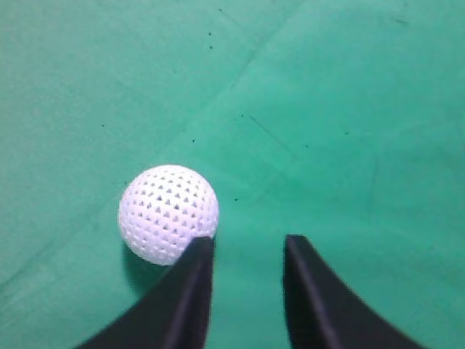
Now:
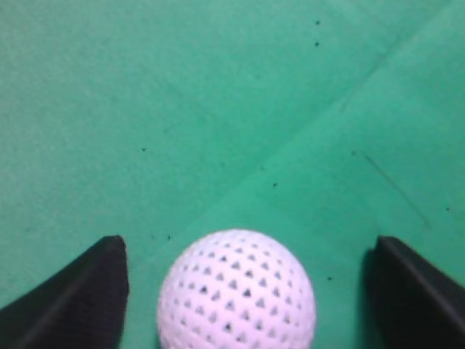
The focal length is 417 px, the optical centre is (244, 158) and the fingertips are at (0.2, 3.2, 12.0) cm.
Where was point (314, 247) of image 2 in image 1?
[222, 179]
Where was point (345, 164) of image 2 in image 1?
[237, 123]
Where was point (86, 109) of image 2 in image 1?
[61, 102]
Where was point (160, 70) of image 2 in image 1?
[109, 72]
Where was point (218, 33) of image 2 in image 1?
[145, 45]
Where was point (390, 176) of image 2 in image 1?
[267, 128]
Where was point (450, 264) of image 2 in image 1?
[312, 182]
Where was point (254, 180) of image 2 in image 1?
[179, 139]
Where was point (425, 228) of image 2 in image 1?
[293, 160]
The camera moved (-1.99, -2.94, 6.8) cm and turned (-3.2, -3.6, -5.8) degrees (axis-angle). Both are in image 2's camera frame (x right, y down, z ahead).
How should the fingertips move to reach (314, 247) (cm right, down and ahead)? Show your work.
In image 1: (222, 179)
Lens distortion: small
With the camera's turn undone = (222, 179) rotated by (3.2, 3.6, 5.8) degrees = (247, 155)
Disparity in y = 155 − 247 = -92 px
Pixels from centre = 155 − 158 = -3 px
Depth = (focal length × move down − pixels from centre × move ahead) / disparity = (417 × (-2.94) − (-3) × 6.8) / (-92) = (-1225.98 − (-20.4)) / (-92) = -1205.58 / (-92) = 13.1 cm
Right of the camera = (x − centre x) × depth / focal length = (314 − 244) × 13.1 / 417 = 2.2 cm
Down from the camera = (y − centre y) × depth / focal length = (247 − 158) × 13.1 / 417 = 2.8 cm
From the fingertips = (right, down, depth) − fingertips = (2.2, 2.8, 13.1) − (0.2, 3.2, 12.0) = (2.0, -0.4, 1.1) cm
Would the fingertips close on that exact spot? maybe
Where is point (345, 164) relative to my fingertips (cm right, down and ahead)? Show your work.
In image 1: (237, 123)
Lens distortion: small
With the camera's turn undone = (237, 123) rotated by (3.2, 3.6, 5.8) degrees = (268, 100)
Disparity in x = 268 − 345 = -77 px
Pixels from centre = 268 − 244 = 24 px
Depth = (focal length × move right − pixels from centre × move ahead) / disparity = (417 × (-1.99) − 24 × 6.8) / (-77) = (-829.83 − 163.2) / (-77) = -993.03 / (-77) = 12.9 cm
Right of the camera = (x − centre x) × depth / focal length = (345 − 244) × 12.9 / 417 = 3.1 cm
Down from the camera = (y − centre y) × depth / focal length = (164 − 158) × 12.9 / 417 = 0.2 cm
From the fingertips = (right, down, depth) − fingertips = (3.1, 0.2, 12.9) − (0.2, 3.2, 12.0) = (2.9, -3.0, 0.9) cm
Would the fingertips close on that exact spot? no
